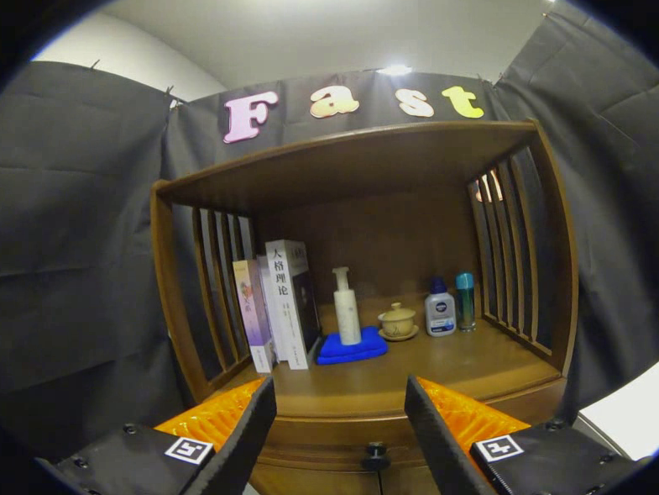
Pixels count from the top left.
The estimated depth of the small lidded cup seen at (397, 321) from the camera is 510 millimetres.
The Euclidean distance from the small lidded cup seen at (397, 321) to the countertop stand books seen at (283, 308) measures 226 millimetres.
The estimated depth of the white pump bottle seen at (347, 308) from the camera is 524 millimetres.
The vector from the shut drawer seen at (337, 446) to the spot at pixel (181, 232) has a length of 915 millimetres.
